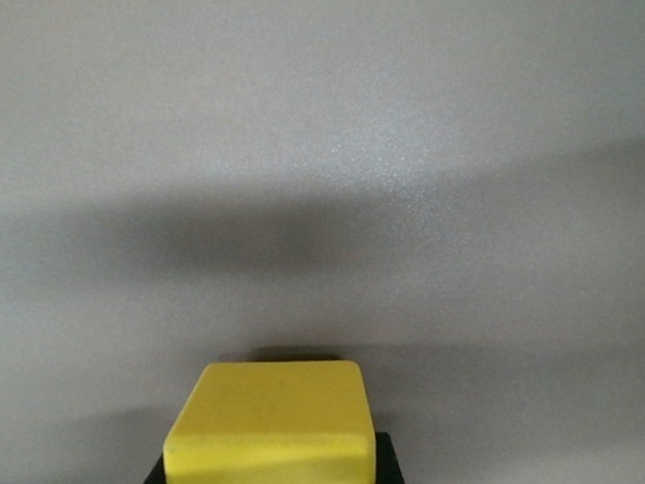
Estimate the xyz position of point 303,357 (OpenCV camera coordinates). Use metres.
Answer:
(-0.006, 0.039, 0.173)

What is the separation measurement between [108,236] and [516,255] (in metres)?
0.136

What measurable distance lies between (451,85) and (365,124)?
0.030m

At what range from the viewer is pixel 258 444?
11.8cm

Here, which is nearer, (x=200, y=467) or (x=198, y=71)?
(x=200, y=467)

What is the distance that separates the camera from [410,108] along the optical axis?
0.169 metres

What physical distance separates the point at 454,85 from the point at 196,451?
133 millimetres

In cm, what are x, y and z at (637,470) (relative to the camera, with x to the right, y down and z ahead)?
(11.0, 7.9, 17.5)

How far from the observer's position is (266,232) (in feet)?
0.559

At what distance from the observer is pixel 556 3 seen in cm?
16.9

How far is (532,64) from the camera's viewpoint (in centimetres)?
16.9

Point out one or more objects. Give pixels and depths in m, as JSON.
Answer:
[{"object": "block", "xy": [265, 475], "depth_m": 0.119}]

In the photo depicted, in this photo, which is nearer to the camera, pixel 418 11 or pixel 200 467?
pixel 200 467

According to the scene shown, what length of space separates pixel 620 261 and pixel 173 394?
0.515 feet

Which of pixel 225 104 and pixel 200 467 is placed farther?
pixel 225 104

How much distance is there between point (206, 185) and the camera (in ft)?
0.556

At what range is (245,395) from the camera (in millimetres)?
137

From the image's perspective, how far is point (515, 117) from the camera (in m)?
0.170
